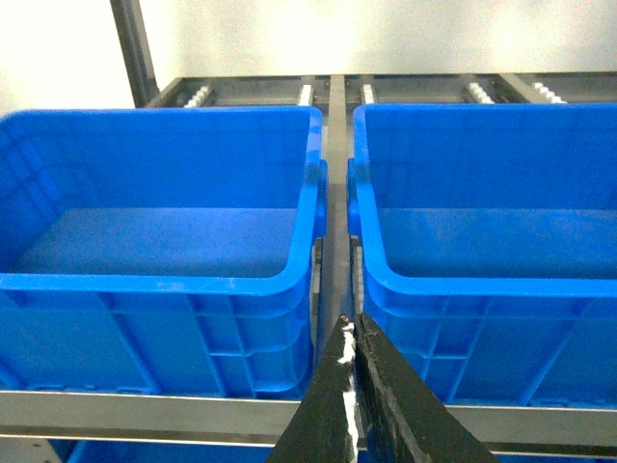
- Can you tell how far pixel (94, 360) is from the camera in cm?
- 32.4 cm
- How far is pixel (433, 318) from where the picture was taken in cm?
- 26.5 cm
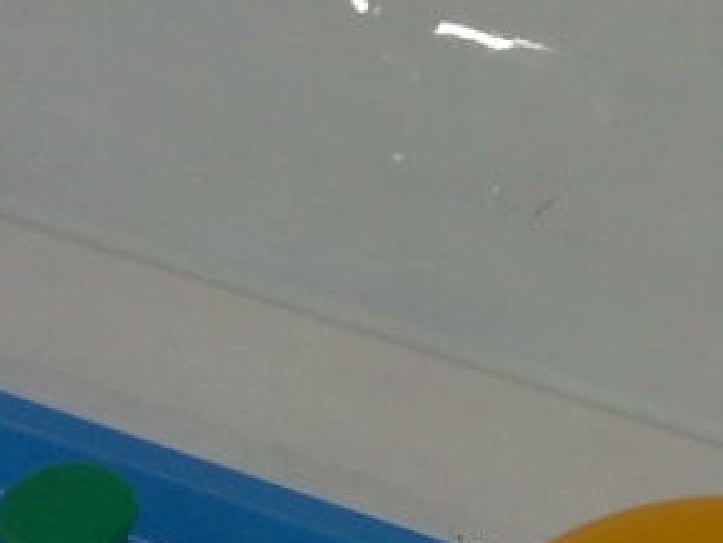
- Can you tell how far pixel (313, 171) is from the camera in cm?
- 50.3 cm
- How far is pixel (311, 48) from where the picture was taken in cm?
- 48.9 cm
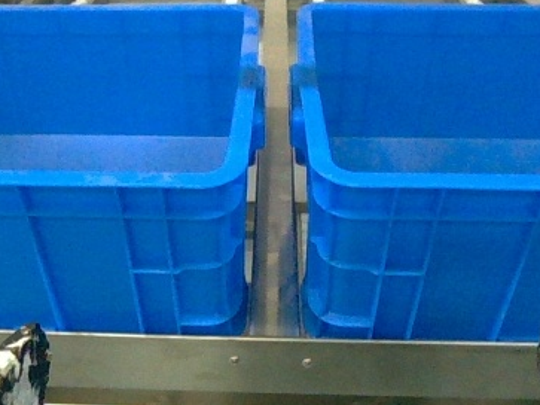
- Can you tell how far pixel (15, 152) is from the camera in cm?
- 66.8 cm
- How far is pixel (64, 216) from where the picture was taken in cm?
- 38.3 cm
